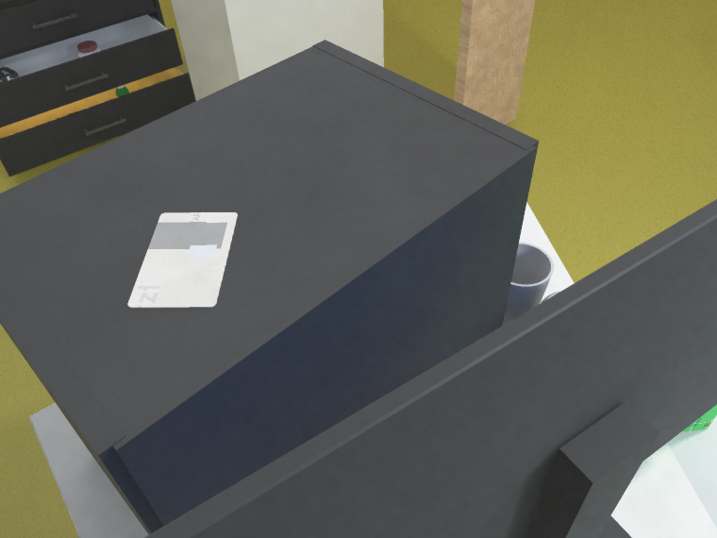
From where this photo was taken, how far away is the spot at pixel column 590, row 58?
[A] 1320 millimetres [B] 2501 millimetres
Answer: [B]
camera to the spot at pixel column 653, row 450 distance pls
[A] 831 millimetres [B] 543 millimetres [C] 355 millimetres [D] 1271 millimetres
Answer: [B]
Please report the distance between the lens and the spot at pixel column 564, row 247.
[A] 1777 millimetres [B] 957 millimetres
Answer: [A]
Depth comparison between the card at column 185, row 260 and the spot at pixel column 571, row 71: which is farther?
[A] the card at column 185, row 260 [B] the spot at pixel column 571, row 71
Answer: [B]
